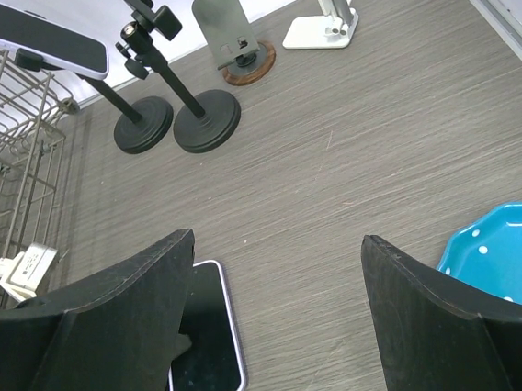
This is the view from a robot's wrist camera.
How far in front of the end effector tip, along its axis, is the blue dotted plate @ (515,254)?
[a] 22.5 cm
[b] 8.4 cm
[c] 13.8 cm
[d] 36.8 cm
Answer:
[b] 8.4 cm
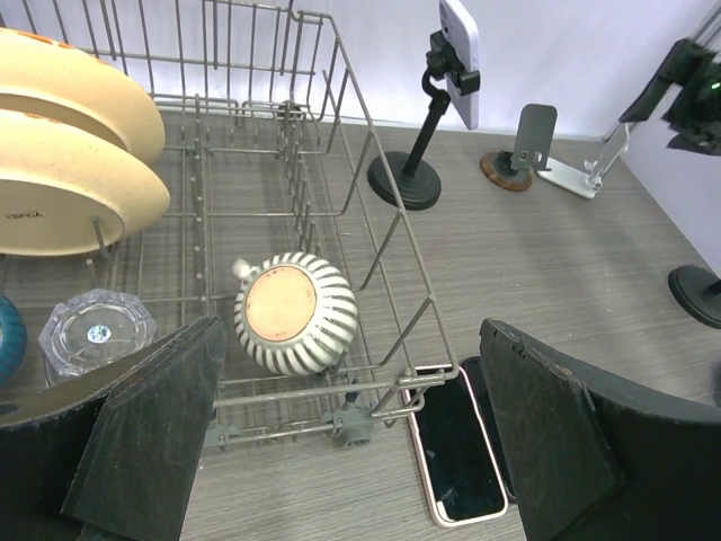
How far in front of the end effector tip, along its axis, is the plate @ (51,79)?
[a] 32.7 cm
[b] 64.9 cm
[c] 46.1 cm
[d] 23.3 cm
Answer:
[d] 23.3 cm
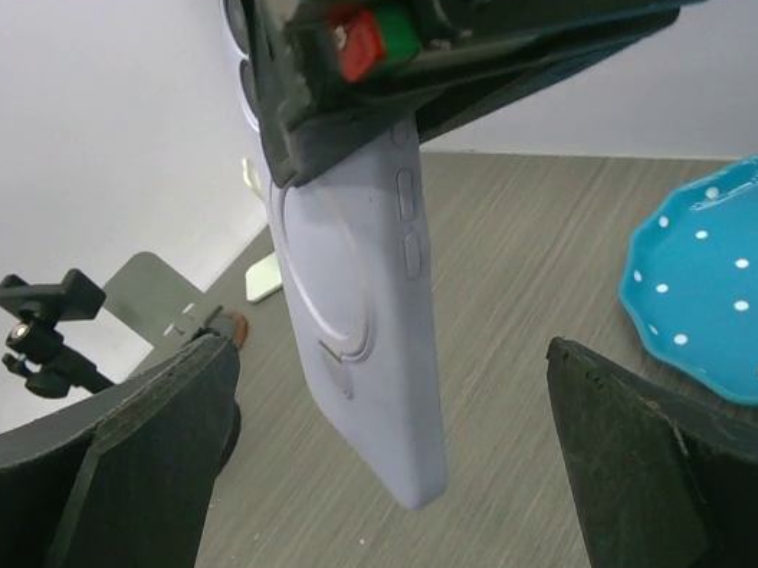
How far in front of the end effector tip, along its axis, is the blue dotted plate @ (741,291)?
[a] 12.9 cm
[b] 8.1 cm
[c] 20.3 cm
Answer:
[a] 12.9 cm
